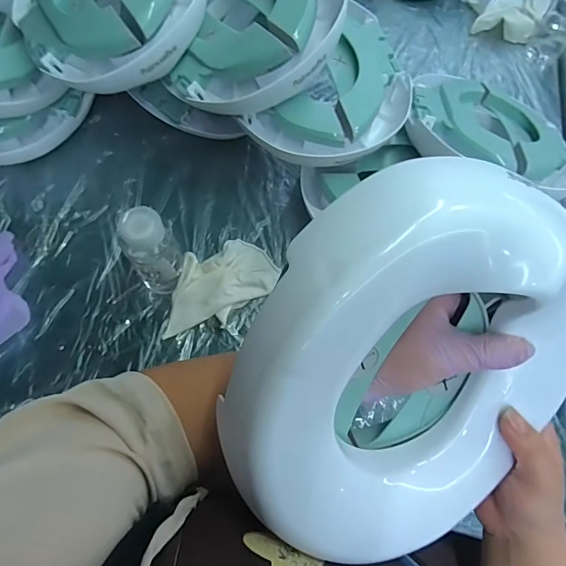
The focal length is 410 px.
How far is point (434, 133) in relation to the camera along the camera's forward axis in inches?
20.47

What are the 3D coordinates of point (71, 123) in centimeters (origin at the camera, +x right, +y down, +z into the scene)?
(-31.4, -23.7, 61.2)

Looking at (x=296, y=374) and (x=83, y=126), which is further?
(x=83, y=126)

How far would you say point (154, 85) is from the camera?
591mm

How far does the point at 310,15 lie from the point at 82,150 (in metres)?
0.395

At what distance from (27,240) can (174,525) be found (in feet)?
1.589

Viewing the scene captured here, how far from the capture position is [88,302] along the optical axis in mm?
556

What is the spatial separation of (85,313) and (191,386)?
0.962 feet

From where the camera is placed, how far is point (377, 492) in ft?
0.958

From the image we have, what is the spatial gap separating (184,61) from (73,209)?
10.47 inches

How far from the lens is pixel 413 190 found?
219 millimetres

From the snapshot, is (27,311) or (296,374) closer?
(296,374)

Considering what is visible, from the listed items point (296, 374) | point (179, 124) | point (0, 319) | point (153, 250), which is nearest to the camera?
point (296, 374)

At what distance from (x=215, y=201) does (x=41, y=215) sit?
9.82 inches

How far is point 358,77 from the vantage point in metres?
0.523

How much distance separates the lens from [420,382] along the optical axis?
0.281m

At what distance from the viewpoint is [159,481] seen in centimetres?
30.4

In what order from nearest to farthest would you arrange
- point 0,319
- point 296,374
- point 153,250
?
point 296,374
point 153,250
point 0,319

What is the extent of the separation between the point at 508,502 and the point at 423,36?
2.537 feet

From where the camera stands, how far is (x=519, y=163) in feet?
1.583

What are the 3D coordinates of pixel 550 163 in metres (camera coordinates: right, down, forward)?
(0.343, -0.154, 0.523)

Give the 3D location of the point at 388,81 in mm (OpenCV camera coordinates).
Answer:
(139, -265, 535)
